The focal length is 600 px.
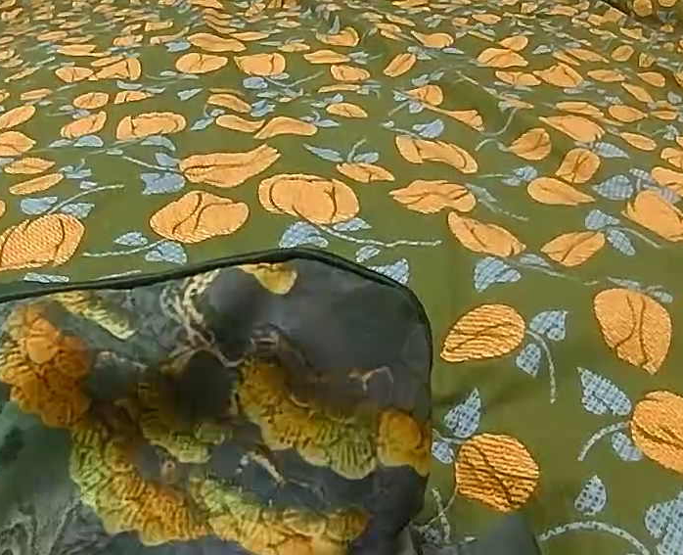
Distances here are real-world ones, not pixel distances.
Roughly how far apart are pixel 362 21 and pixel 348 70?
180 mm

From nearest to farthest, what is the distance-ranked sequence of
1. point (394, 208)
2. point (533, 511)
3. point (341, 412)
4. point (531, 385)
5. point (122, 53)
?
point (341, 412)
point (533, 511)
point (531, 385)
point (394, 208)
point (122, 53)

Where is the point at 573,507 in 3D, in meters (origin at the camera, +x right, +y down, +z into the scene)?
(0.067, 0.057, 0.148)

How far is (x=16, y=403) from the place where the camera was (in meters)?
0.100

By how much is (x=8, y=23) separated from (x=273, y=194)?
2.895ft

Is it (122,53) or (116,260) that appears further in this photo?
(122,53)

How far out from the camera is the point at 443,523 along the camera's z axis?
0.154 meters

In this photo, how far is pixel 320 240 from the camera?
250 mm

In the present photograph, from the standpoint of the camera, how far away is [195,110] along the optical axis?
393 mm

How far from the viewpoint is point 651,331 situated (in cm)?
20.3

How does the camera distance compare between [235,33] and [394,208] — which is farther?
[235,33]

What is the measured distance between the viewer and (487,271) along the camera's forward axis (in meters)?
0.228

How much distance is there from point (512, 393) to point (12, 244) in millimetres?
229

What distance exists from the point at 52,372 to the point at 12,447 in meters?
0.017

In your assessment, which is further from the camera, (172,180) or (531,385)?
(172,180)

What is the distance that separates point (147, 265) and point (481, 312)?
0.130 meters

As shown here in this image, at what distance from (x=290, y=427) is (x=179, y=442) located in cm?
2.1

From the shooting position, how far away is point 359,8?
2.335 feet

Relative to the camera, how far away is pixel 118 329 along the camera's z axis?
0.348ft

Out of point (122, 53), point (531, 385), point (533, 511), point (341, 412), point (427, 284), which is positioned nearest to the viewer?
point (341, 412)

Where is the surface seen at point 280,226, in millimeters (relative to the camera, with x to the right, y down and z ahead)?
(-26, -22, 260)

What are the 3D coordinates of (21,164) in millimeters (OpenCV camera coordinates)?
(-191, -78, 333)

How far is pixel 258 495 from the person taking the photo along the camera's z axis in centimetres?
10.5
